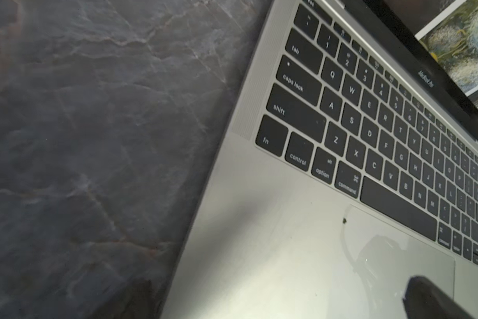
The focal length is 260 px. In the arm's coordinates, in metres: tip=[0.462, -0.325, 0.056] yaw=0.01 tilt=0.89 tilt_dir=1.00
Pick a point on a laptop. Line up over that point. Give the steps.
Laptop: pixel (414, 64)
Spot straight below the gripper: (234, 276)
Error right in the image ≈ 0.152 m
Error up in the image ≈ 0.138 m
Image right, in the arm's axes = (cos(yaw), sin(yaw)) = (cos(0.01), sin(0.01)) = (1.000, 0.010)
Image up, in the arm's axes = (-sin(yaw), cos(yaw)) = (-0.010, 1.000)
Move = error right * image right + error up * image up = 0.152 * (1.000, 0.010) + 0.138 * (-0.010, 1.000) = (0.151, 0.140) m
Target = tip + move = (0.462, -0.325) + (0.151, 0.140) = (0.613, -0.185) m
Length of the move = sqrt(0.151^2 + 0.140^2) = 0.206 m
Lined up before moving (within 0.02 m)? 0.206 >= 0.02, so no
